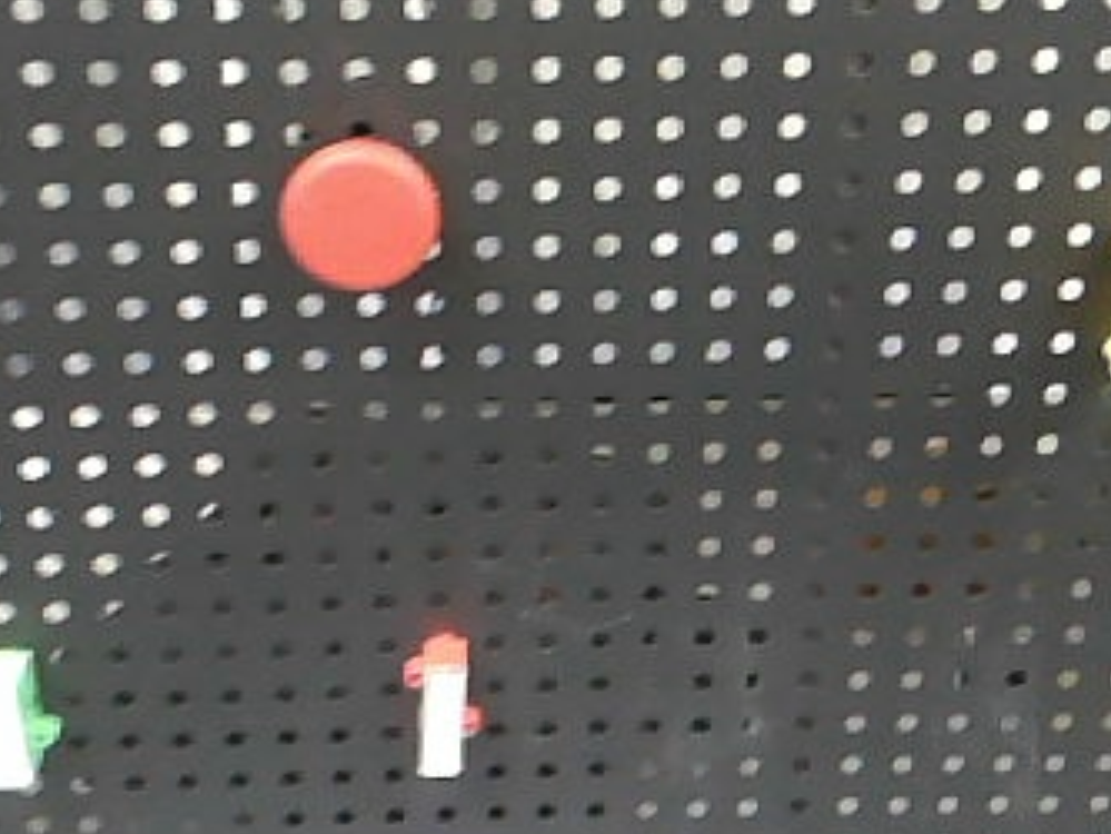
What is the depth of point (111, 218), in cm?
42.5
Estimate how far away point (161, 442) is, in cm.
45.3
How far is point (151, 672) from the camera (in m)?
0.487
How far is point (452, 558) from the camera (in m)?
0.477
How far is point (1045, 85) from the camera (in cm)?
42.1
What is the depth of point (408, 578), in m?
0.478
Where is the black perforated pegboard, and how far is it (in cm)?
(211, 375), 44.6 cm
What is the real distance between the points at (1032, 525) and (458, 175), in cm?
19.6
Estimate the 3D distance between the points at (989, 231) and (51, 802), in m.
0.326
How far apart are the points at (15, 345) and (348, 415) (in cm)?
9.1
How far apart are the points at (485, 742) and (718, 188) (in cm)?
18.5
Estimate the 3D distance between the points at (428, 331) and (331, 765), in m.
0.146
